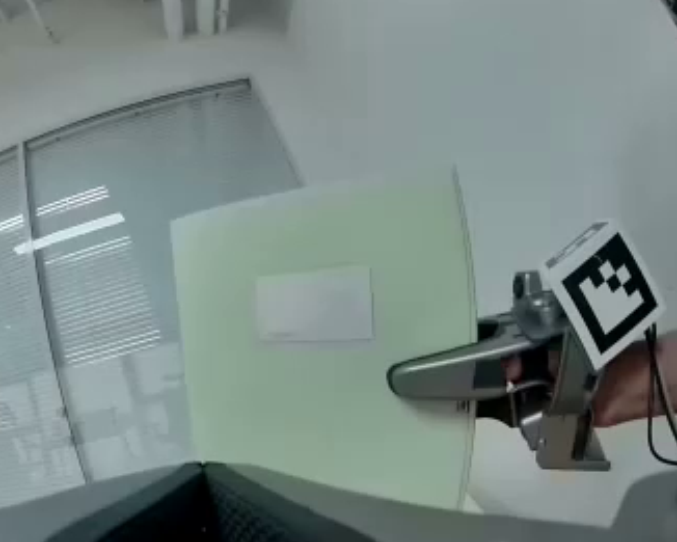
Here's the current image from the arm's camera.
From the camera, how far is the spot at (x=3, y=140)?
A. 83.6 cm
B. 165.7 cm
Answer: A
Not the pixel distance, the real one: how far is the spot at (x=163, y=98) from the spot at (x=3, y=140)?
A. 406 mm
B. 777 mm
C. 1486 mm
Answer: B
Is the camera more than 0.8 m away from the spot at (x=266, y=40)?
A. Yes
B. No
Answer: A
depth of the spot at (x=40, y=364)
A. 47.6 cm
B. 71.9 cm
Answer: B
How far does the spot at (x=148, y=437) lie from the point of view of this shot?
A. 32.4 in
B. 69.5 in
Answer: A
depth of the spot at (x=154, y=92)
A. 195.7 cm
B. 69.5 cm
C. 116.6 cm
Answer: C
